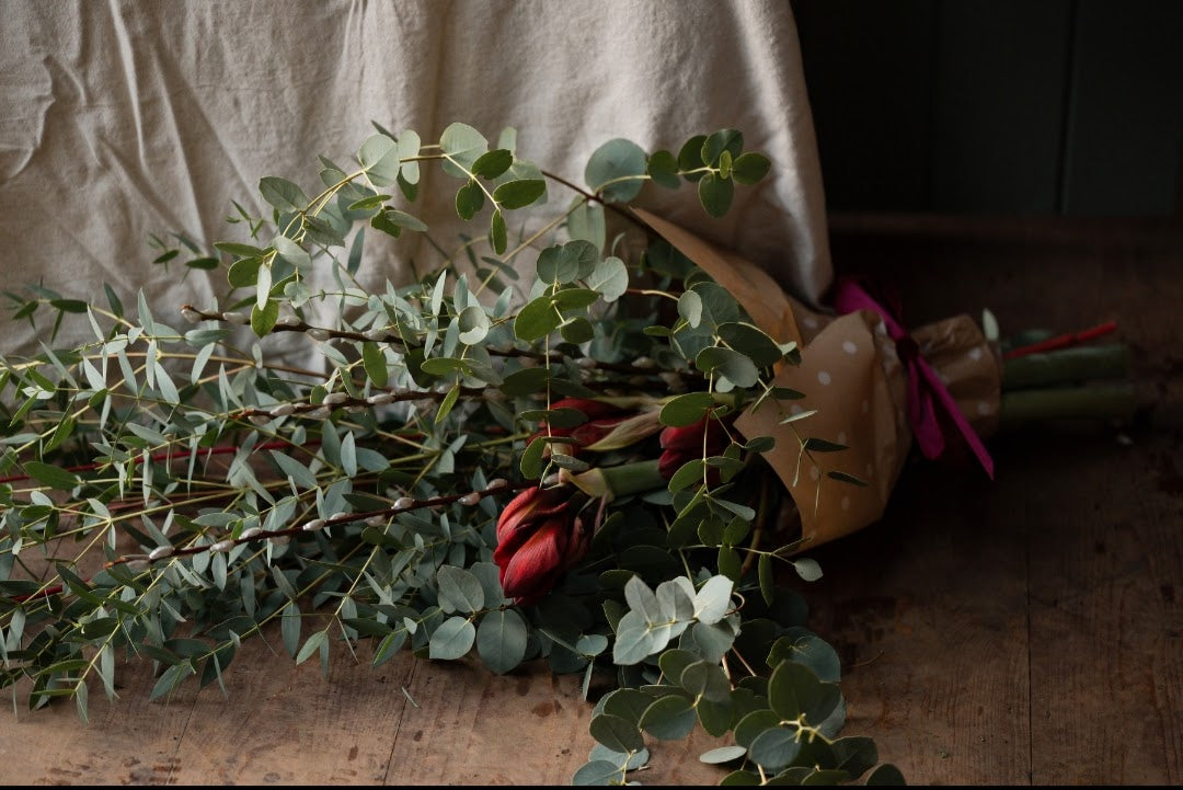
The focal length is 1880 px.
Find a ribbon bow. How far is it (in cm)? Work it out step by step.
Pixel: (917, 384)
Opposite edges: (846, 279), (990, 478)
Size in pixels = √((990 − 846)² + (478 − 279)²) = 246 px
Physical size ≈ 18.4 cm
Depth = focal length × physical size / size in pixels = 1880 × 18.4 / 246 = 140.6 cm
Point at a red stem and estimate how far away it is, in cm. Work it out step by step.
Pixel: (1061, 341)
Opposite edges: (1002, 357), (1115, 327)
Size in pixels = √((1115 − 1002)² + (357 − 327)²) = 117 px
Physical size ≈ 9.5 cm
Depth = focal length × physical size / size in pixels = 1880 × 9.5 / 117 = 152.6 cm
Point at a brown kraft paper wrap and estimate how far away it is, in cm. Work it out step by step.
Pixel: (842, 390)
Opposite edges: (636, 209), (906, 450)
Size in pixels = √((906 − 636)² + (450 − 209)²) = 362 px
Physical size ≈ 26.3 cm
Depth = focal length × physical size / size in pixels = 1880 × 26.3 / 362 = 136.6 cm
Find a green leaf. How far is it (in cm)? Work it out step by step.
Pixel: (801, 694)
Opposite edges: (769, 678), (833, 709)
Size in pixels = √((833 − 769)² + (709 − 678)²) = 71 px
Physical size ≈ 4.2 cm
Depth = focal length × physical size / size in pixels = 1880 × 4.2 / 71 = 111.2 cm
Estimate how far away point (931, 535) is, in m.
1.411
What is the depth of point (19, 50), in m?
1.364
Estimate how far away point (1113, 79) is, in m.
1.622
